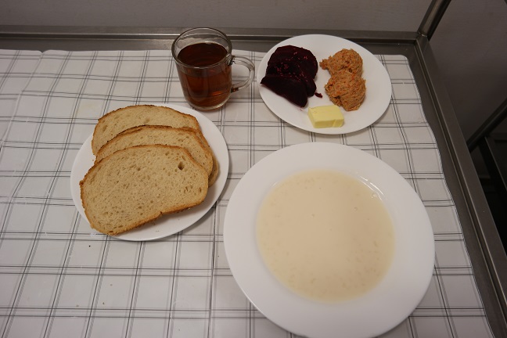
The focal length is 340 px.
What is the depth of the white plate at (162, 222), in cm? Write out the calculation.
Edges: (71, 171), (229, 171)
Physical size ≈ 19.7 cm
Apparent size = 229 - 71 = 158 px
Depth = focal length * physical size / apparent size = 340 * 19.7 / 158 = 42.4 cm
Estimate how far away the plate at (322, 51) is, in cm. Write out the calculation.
Edges: (257, 84), (391, 84)
Physical size ≈ 19.4 cm
Apparent size = 391 - 257 = 134 px
Depth = focal length * physical size / apparent size = 340 * 19.4 / 134 = 49.2 cm
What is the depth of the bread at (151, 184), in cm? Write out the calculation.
Edges: (85, 215), (205, 169)
Physical size ≈ 14.8 cm
Apparent size = sqrt((205 - 85)^2 + (215 - 169)^2) = 129 px
Depth = focal length * physical size / apparent size = 340 * 14.8 / 129 = 39.0 cm
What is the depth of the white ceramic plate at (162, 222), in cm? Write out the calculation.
Edges: (71, 171), (229, 171)
Physical size ≈ 19.7 cm
Apparent size = 229 - 71 = 158 px
Depth = focal length * physical size / apparent size = 340 * 19.7 / 158 = 42.4 cm
